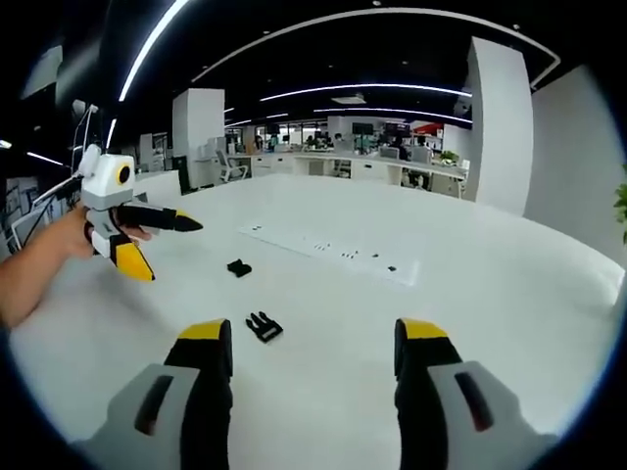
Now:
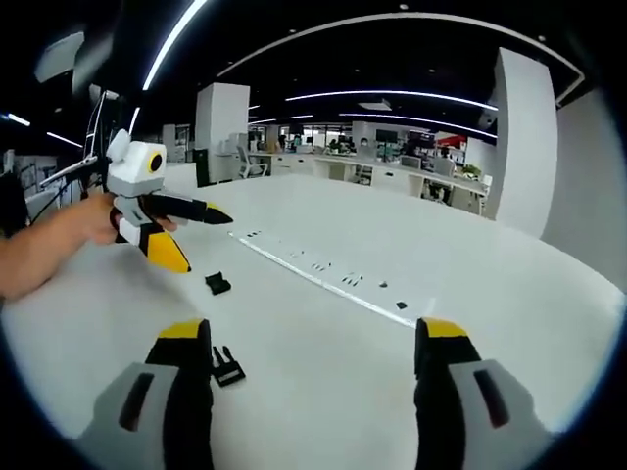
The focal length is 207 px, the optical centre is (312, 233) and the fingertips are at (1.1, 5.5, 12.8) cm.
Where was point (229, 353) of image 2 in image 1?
[265, 316]
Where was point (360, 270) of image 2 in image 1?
[354, 247]
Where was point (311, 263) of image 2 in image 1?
[313, 245]
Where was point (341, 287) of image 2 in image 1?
[340, 261]
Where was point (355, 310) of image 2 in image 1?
[354, 282]
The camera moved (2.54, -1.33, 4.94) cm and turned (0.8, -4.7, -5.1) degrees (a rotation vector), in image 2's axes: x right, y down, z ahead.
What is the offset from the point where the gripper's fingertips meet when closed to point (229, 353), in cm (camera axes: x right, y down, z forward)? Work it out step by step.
Match in image 1: (265, 316)
Lens distortion: too large to triangulate
Depth: about 12.2 cm
Right of the camera: about -5.9 cm
Down from the camera: about 8.6 cm
From the fingertips = (right, down, depth) - fingertips = (-5.9, 8.6, 12.2) - (1.1, 5.5, 12.8) = (-7.0, 3.1, -0.6) cm
Between the fingers? no
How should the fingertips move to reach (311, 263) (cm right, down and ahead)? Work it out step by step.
Match in image 1: (313, 245)
Lens distortion: small
Corrected for the turn = (313, 245) rotated by (-0.8, 4.7, 5.1) degrees = (329, 249)
Parallax in x = 329 - 311 = 18 px
Pixels from centre = 329 - 312 = 17 px
Depth = (focal length * move right - pixels from centre * move ahead) / parallax = (207 * 2.54 - 17 * 4.94) / 18 = (525.78 - 83.98) / 18 = 441.8 / 18 = 24.5 cm
Right of the camera = (x - centre x) * depth / focal length = (311 - 312) * 24.5 / 207 = -0.1 cm
Down from the camera = (y - centre y) * depth / focal length = (263 - 233) * 24.5 / 207 = 3.6 cm
From the fingertips = (right, down, depth) - fingertips = (-0.1, 3.6, 24.5) - (1.1, 5.5, 12.8) = (-1.2, -1.9, 11.7) cm
Between the fingers? no
